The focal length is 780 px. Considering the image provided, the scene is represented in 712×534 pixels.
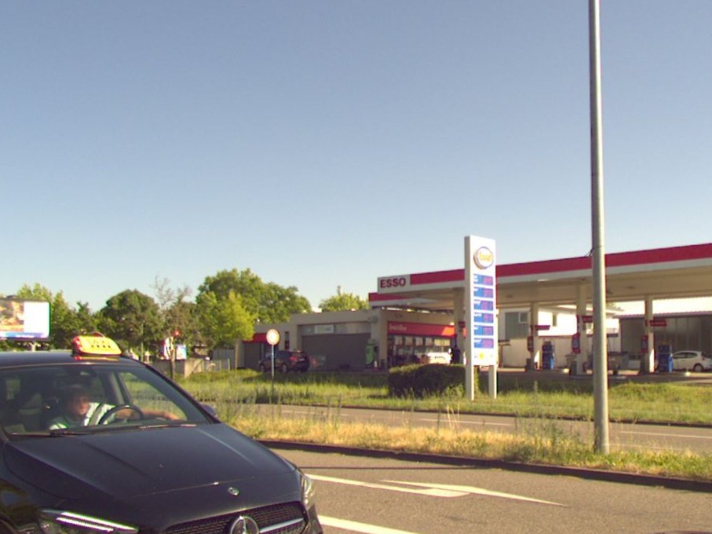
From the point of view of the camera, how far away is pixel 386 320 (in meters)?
54.9

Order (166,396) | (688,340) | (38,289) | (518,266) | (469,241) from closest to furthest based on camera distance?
(166,396), (469,241), (518,266), (688,340), (38,289)

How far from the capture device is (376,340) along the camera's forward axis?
54.3 meters

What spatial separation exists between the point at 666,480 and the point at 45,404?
627 cm

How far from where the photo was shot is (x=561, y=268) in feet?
124

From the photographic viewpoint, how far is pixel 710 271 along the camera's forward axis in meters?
35.4

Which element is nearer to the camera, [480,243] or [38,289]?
[480,243]

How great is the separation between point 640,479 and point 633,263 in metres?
28.6

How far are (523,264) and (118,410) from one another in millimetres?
34884

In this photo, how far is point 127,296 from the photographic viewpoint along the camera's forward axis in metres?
73.7

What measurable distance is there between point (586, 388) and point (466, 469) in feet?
81.4

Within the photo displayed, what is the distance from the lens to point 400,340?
5677cm

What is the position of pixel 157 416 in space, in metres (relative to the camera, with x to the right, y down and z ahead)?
(-1.52, 1.12, 5.99)

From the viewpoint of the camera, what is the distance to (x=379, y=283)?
151ft

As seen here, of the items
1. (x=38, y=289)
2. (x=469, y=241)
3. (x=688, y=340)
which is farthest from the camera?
(x=38, y=289)

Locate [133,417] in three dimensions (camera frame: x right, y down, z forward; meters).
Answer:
(-1.71, 1.13, 6.04)

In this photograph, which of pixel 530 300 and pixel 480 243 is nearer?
pixel 480 243

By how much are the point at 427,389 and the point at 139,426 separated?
26385 millimetres

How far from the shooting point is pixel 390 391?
109 feet

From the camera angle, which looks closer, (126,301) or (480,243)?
(480,243)

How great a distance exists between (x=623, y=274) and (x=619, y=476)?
28570 millimetres

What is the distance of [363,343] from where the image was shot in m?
56.0

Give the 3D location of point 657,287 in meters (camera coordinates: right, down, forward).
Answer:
(16.42, 1.06, 42.14)
